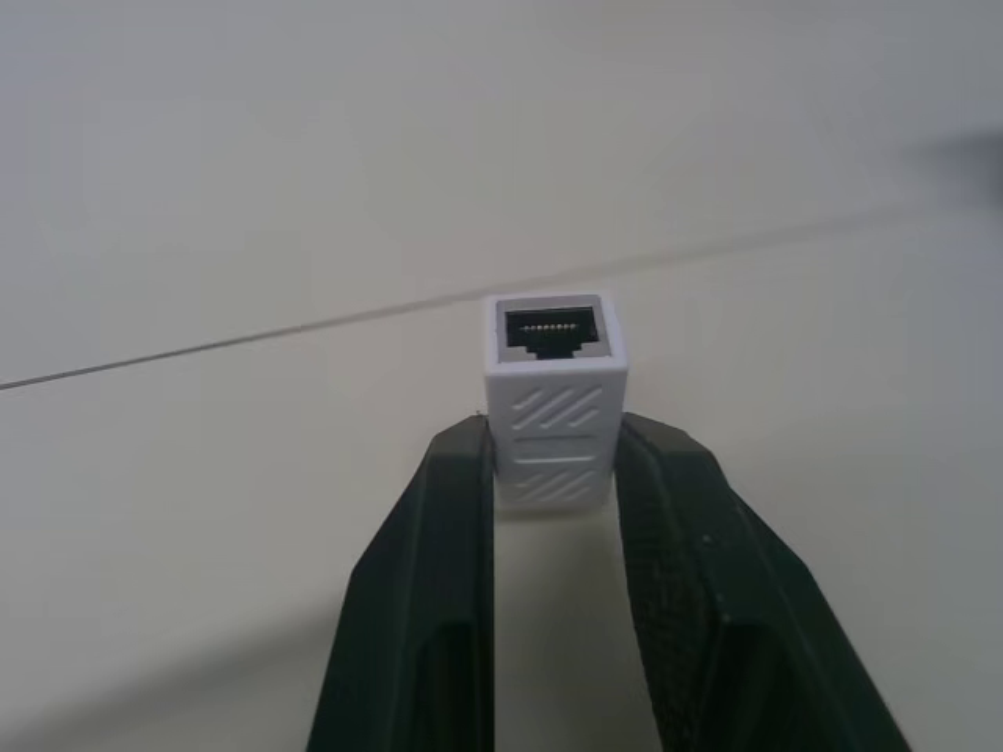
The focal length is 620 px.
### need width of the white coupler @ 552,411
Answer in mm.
20 millimetres.

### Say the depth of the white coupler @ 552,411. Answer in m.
0.090 metres.

